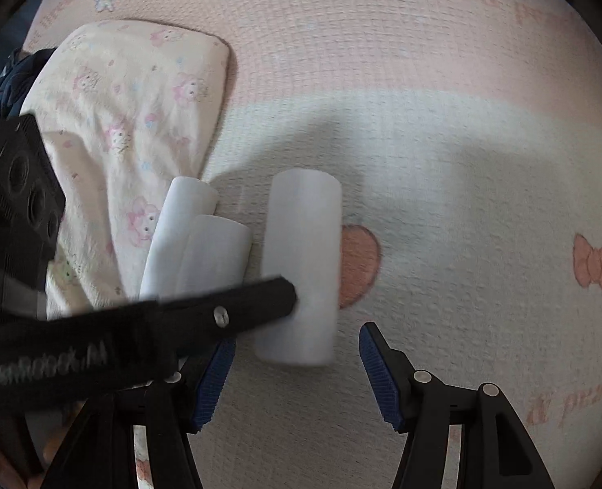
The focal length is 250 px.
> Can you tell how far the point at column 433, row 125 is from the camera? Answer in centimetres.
18.2 cm
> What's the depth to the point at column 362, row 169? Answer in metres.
0.193 m
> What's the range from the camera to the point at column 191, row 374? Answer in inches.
2.9 in
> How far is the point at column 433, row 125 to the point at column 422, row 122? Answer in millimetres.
10 mm
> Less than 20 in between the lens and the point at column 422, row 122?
yes
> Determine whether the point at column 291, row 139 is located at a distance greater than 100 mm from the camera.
yes
